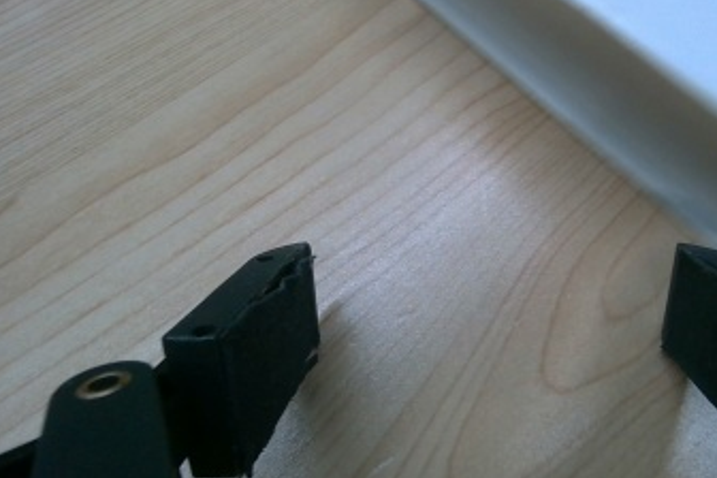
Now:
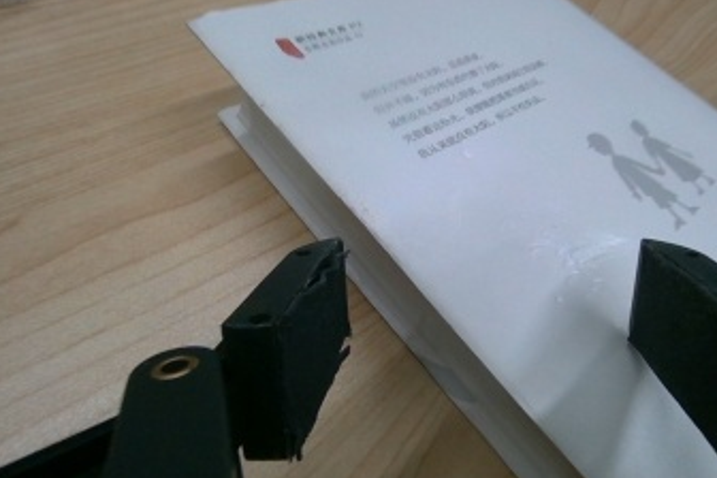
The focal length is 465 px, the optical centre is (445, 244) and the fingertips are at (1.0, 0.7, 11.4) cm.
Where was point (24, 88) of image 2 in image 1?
[13, 61]
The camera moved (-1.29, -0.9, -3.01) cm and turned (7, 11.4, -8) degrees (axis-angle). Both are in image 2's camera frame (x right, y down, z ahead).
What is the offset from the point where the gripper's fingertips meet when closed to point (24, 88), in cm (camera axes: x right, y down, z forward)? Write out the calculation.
In image 1: (13, 61)
Lens distortion: small
Corrected for the turn = (13, 61) rotated by (-7, -11.4, 8) degrees = (-133, 15)
Disparity in x = -133 − 24 = -157 px
Pixels from centre = -133 − 445 = -578 px
Depth = (focal length × move right − pixels from centre × move ahead) / disparity = (465 × (-1.29) − (-578) × (-3.01)) / (-157) = (-599.85 − 1739.78) / (-157) = -2339.63 / (-157) = 14.9 cm
Right of the camera = (x − centre x) × depth / focal length = (24 − 445) × 14.9 / 465 = -13.5 cm
Down from the camera = (y − centre y) × depth / focal length = (88 − 244) × 14.9 / 465 = -5.0 cm
From the fingertips = (right, down, depth) − fingertips = (-13.5, -5.0, 14.9) − (1.0, 0.7, 11.4) = (-14.5, -5.7, 3.5) cm
Between the fingers? no
